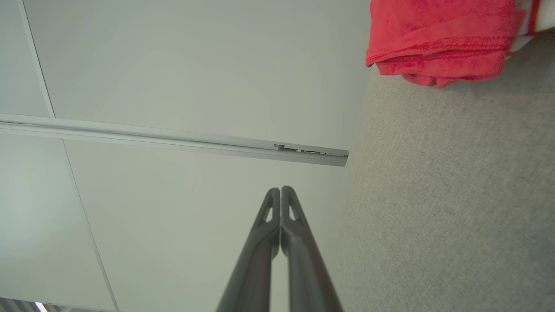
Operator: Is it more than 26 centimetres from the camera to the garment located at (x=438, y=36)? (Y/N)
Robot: N
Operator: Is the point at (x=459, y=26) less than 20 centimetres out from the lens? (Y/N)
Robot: Y
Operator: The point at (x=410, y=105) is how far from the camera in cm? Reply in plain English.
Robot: Along the camera's viewing axis, the point at (x=410, y=105) is 22.9 centimetres out.
